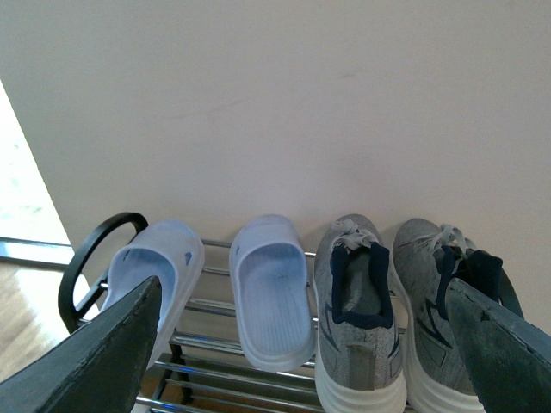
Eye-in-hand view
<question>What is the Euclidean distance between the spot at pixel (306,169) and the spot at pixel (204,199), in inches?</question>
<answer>6.8 inches.</answer>
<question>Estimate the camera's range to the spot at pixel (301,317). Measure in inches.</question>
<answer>15.6 inches.</answer>
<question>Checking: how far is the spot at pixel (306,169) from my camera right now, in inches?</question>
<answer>19.6 inches.</answer>
